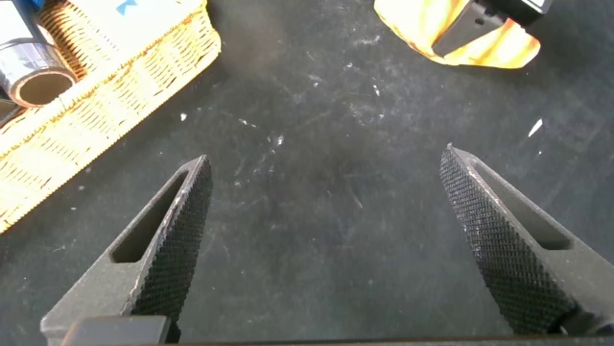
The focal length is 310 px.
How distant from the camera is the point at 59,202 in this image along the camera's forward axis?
0.832ft

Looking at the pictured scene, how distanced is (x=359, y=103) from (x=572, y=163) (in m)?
0.19

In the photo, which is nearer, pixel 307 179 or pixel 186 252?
pixel 186 252

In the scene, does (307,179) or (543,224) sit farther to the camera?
(307,179)

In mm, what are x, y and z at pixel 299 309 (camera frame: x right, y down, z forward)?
(-1, 102, 229)

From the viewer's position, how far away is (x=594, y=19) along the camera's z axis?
320 mm

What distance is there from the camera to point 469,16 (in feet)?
0.79

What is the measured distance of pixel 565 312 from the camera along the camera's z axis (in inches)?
2.52

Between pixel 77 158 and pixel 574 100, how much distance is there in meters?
0.45

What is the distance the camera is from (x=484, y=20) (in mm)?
236

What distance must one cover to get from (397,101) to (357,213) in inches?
4.47

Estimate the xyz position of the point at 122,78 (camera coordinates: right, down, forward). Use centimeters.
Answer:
(-13.4, -7.0, 23.2)

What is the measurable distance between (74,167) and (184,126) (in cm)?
9.4

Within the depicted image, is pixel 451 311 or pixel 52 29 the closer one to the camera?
pixel 451 311

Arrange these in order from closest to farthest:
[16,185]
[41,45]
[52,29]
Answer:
[16,185] → [41,45] → [52,29]

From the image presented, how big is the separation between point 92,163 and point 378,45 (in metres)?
0.28

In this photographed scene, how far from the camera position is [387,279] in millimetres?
237

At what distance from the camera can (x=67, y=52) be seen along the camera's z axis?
0.941ft

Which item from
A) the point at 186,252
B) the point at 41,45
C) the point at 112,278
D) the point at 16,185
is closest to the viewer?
the point at 112,278

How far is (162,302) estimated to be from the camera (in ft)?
0.24

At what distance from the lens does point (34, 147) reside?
21.4cm

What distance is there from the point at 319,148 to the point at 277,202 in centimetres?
6.0

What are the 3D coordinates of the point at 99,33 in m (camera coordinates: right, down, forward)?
(-0.192, -0.132, 0.292)
